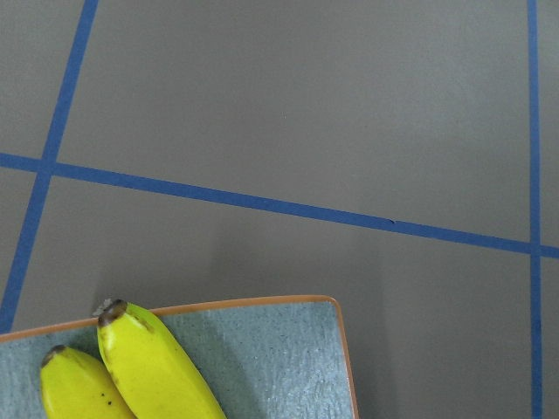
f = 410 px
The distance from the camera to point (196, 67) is 13.1in.
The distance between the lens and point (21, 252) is 11.2in.
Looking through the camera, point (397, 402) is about 12.3in away.
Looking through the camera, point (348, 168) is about 13.4in away.
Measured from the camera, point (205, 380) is 9.8in away.
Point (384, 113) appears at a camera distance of 14.0in.
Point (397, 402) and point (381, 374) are 1.0in apart.
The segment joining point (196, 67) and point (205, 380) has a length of 9.4in.
